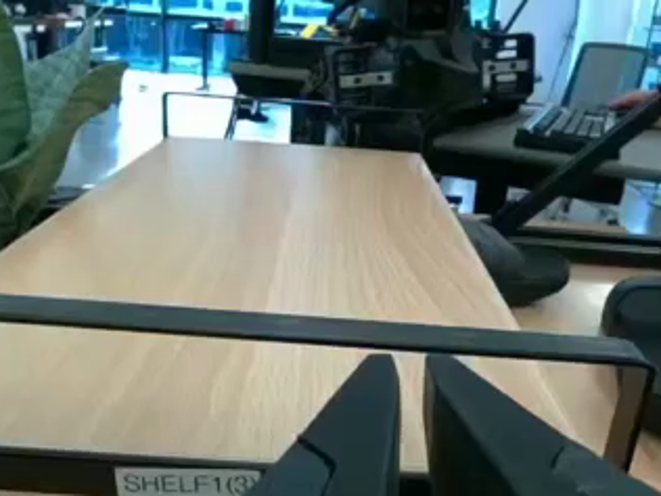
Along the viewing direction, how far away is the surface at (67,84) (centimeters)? 43.3 centimeters.
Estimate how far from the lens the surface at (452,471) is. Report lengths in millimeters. 86 millimeters.
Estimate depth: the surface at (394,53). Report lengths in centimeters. 57.8 centimeters.
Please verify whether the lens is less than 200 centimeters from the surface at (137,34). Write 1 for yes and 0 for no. 0
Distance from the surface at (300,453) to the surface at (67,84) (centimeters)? 41.6 centimeters.
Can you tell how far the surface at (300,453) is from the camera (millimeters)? 71 millimeters.
